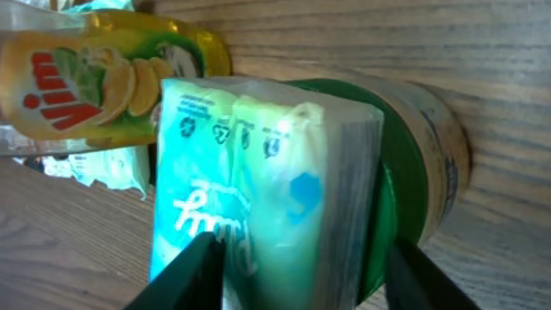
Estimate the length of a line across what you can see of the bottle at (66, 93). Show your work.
True size ≈ 5.6 cm
Endpoints: (66, 13), (66, 152)
Size in pixels = 152 - 13 = 139 px
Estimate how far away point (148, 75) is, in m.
0.188
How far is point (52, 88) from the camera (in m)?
0.153
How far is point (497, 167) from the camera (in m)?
0.164
